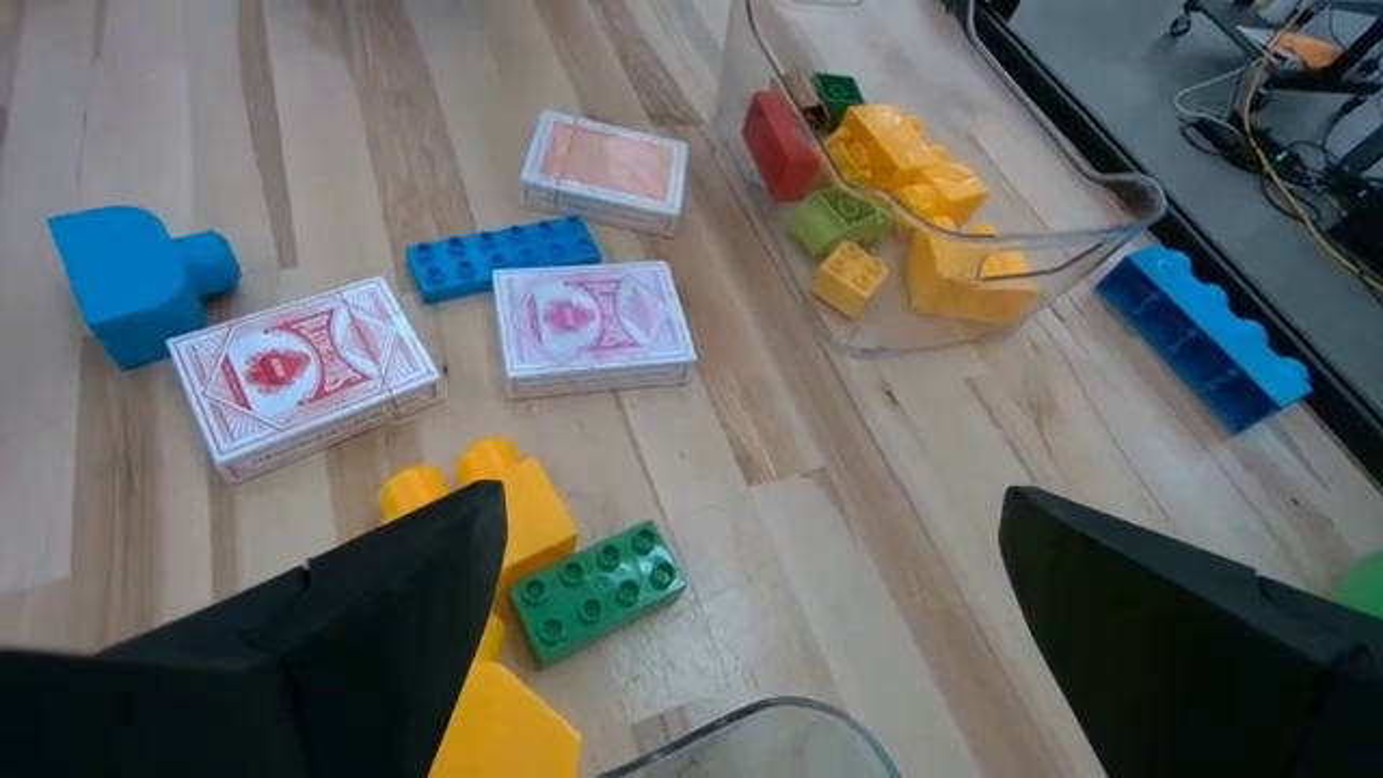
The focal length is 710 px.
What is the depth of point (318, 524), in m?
0.28
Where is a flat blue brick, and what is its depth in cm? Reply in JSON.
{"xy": [508, 256], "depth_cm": 36.8}
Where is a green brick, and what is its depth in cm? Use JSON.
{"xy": [601, 584], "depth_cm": 27.8}
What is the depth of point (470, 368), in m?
0.34
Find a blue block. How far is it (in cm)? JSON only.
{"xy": [132, 275], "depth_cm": 29.0}
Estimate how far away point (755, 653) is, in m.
0.29
